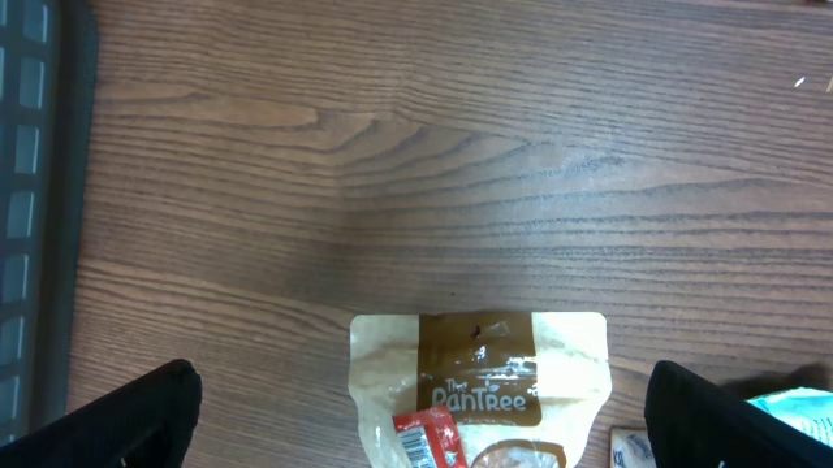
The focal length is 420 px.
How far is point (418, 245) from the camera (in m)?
0.265
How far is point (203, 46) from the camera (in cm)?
27.2
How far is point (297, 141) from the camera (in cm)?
26.9
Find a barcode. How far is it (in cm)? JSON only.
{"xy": [411, 437], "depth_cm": 23.9}
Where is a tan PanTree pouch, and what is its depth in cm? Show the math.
Position in the image: (510, 365)
Endpoints: (349, 390), (611, 390)
Span in the image = 611 - 349 = 262 px
Actual span: about 15.6 cm
Depth = focal length * actual span / span in the image = 420 * 15.6 / 262 = 25.0 cm
